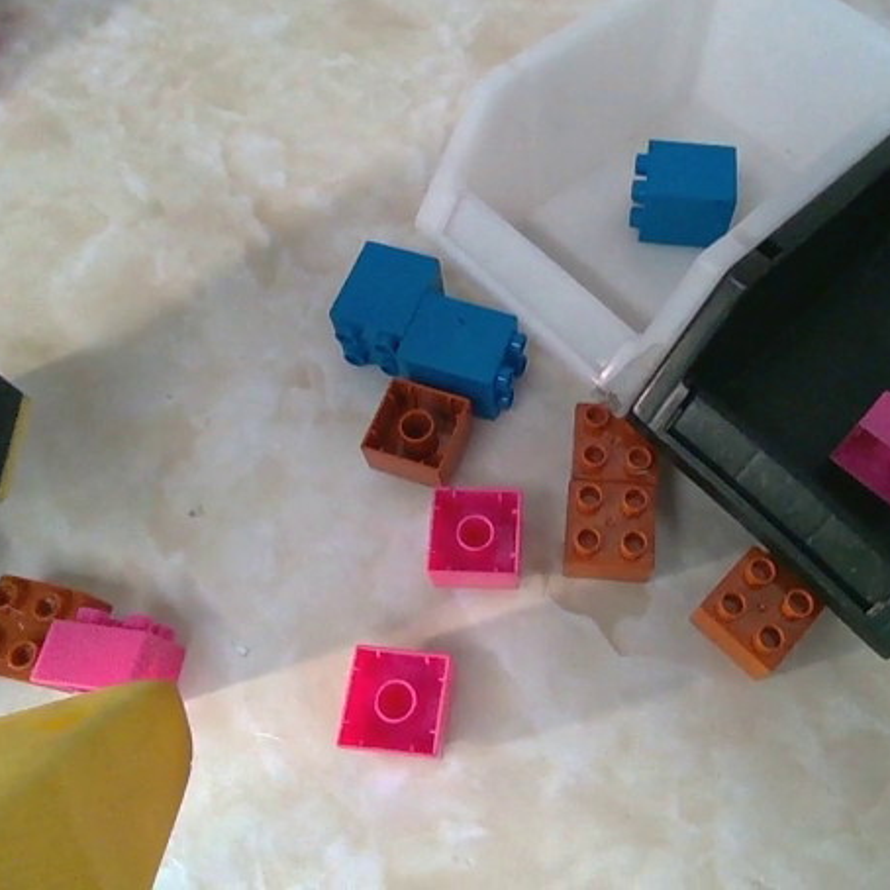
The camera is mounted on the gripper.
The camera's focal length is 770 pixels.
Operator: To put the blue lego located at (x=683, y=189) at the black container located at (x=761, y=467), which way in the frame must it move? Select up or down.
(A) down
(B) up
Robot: (A) down
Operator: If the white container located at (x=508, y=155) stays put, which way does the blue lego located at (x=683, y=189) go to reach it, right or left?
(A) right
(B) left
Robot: (B) left
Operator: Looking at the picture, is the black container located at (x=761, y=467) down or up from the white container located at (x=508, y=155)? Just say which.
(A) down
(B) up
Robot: (A) down
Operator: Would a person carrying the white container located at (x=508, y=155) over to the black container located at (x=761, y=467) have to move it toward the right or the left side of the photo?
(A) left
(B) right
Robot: (B) right
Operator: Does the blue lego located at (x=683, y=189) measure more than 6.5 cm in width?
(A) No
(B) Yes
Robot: (A) No
